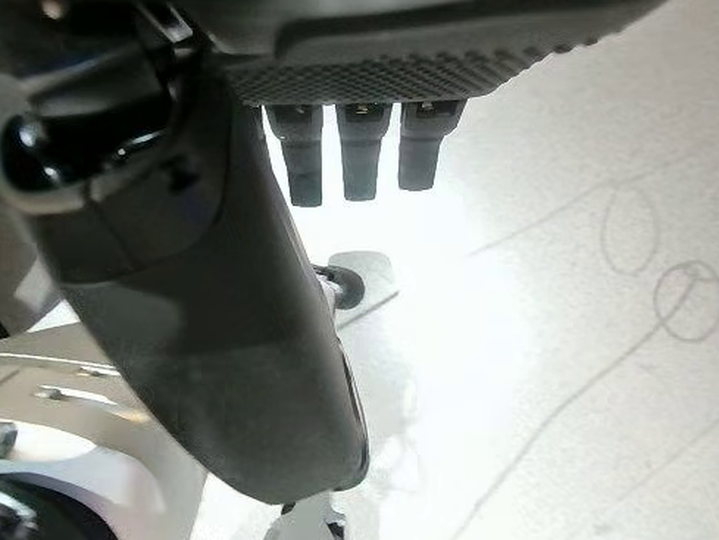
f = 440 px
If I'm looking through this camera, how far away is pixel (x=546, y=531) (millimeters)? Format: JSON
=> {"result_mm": 656}
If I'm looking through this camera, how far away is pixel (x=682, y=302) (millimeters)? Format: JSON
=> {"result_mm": 662}
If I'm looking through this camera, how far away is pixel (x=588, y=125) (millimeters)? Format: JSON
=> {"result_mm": 684}
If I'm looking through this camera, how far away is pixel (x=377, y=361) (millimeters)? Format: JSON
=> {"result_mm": 680}
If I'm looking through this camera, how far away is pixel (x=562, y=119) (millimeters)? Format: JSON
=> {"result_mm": 686}
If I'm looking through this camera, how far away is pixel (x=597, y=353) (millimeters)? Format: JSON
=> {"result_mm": 663}
